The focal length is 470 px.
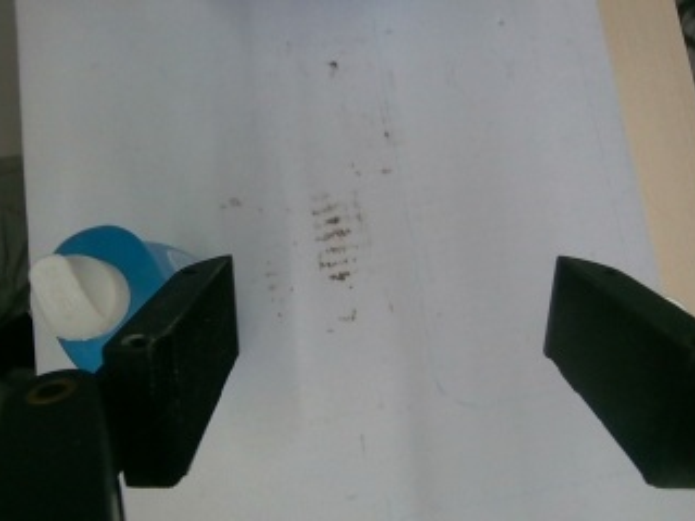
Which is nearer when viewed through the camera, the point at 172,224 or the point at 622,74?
the point at 172,224

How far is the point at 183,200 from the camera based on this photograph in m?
0.376

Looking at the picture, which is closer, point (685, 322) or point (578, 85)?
point (685, 322)

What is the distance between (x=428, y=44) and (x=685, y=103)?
0.800ft

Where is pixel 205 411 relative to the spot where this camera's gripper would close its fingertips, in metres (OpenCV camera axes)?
(-0.034, 0.020, -0.030)

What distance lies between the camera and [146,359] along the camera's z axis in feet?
0.218

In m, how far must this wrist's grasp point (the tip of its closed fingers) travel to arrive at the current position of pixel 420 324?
0.272

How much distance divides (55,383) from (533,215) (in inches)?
15.19

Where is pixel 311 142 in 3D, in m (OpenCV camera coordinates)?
(-0.029, -0.097, 0.389)

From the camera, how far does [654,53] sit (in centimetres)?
42.8

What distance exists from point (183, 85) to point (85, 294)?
0.267 meters

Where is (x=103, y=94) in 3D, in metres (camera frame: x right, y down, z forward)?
(-0.199, -0.135, 0.383)

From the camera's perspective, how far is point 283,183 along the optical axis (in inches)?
15.08

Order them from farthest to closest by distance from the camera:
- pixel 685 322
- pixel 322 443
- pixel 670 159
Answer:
pixel 670 159
pixel 322 443
pixel 685 322

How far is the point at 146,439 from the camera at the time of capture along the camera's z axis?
2.76 inches

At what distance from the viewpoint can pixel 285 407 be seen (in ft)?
1.189

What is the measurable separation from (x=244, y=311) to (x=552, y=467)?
0.272 meters

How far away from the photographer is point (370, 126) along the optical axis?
393mm

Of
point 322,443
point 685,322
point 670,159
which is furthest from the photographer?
point 670,159

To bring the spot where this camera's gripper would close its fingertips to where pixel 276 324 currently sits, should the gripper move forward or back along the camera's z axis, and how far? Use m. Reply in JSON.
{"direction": "forward", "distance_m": 0.257}

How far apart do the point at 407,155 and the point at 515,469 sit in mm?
266

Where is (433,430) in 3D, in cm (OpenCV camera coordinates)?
(6.7, 13.3, 36.7)

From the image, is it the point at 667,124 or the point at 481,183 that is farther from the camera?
the point at 667,124

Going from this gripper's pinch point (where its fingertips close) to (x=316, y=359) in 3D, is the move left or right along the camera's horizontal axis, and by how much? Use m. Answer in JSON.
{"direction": "left", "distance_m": 0.034}

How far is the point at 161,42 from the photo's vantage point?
0.391m

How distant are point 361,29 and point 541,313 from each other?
0.930 ft

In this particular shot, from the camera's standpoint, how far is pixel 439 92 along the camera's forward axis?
401mm
